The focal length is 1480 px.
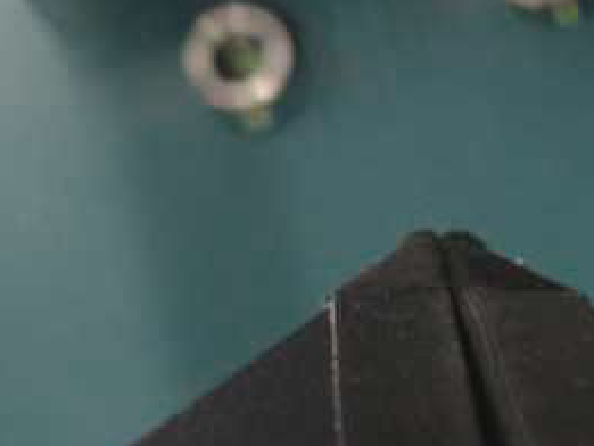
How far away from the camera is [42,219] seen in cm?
32.7

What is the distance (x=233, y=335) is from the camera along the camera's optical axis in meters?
0.315

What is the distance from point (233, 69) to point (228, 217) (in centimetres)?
3.3

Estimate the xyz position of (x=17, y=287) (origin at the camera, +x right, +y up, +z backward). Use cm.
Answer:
(-6.1, -1.4, -32.6)

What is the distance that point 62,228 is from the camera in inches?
12.81

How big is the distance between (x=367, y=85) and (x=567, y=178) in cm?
4.7

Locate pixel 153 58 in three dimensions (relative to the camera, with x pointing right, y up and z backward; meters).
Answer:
(-0.031, 0.036, -0.327)

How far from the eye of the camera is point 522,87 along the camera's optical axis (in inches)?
12.22

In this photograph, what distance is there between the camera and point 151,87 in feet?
1.070

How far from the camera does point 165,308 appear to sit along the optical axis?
319mm

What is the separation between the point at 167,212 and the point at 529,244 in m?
0.078

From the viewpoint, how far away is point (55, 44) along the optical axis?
1.089 feet

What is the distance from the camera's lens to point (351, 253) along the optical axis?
312mm

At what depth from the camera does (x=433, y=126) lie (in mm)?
313

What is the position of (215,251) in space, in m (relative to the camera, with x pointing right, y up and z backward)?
(-0.018, -0.006, -0.318)

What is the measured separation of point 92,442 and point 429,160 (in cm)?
9.4
